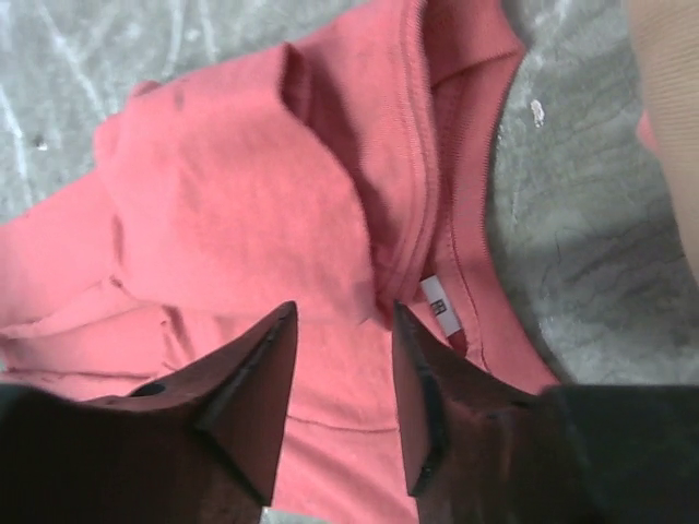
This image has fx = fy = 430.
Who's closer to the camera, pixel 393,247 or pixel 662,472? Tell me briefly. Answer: Should be pixel 662,472.
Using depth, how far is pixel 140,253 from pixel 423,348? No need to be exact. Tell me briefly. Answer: Just about 21 cm.
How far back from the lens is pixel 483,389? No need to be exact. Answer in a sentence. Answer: It's about 8 cm away.
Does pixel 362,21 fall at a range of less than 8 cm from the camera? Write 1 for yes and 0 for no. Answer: 0
